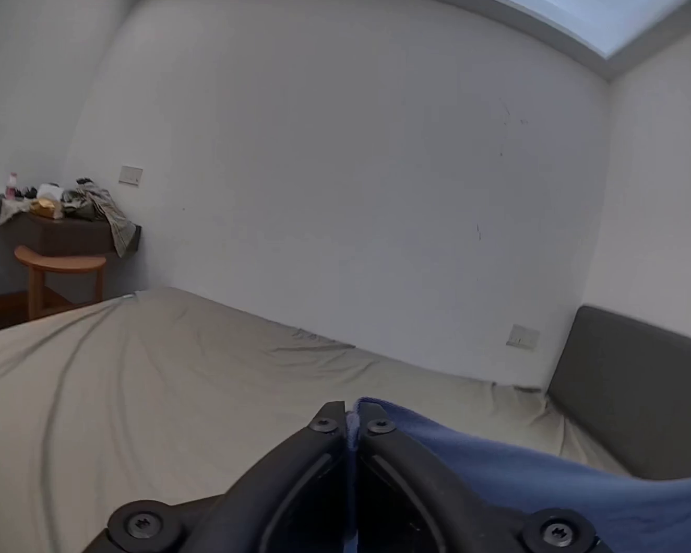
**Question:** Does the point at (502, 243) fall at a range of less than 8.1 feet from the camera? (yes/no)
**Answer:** yes

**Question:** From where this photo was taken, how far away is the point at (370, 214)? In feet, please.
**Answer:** 4.1

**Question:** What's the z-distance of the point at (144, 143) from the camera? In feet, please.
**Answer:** 4.2

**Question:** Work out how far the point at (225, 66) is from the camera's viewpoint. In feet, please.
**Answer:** 4.0

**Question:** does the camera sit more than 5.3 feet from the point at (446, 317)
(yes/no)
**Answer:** no

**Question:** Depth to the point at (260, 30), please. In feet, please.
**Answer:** 3.9

